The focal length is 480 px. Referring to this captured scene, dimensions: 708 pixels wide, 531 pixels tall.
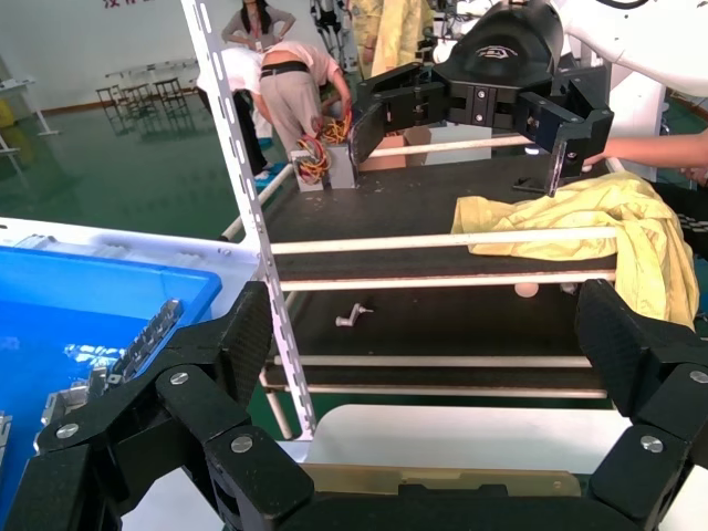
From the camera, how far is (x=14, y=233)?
788 millimetres

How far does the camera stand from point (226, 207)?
3825 millimetres

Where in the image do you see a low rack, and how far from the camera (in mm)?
(433, 199), 1506 mm

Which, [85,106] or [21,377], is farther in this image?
[85,106]

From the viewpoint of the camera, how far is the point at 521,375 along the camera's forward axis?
1.32 m

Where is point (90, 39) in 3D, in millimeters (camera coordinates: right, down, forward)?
(-2902, -2505, 5583)

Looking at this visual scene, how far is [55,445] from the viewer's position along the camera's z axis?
0.09m

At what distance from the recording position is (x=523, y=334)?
4.800ft

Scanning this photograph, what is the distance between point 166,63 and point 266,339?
20.544ft

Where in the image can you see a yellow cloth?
(599, 220)

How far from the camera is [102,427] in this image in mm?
97

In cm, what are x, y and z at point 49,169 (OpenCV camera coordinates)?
(-274.2, -86.5, 458.4)

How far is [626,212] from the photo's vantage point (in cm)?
105.1

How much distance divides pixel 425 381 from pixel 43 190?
4101 millimetres

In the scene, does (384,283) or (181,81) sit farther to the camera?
(181,81)

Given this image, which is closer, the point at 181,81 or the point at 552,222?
the point at 552,222

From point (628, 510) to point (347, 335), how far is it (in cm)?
151.5

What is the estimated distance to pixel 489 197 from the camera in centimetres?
142.9

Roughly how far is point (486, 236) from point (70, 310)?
0.88 metres
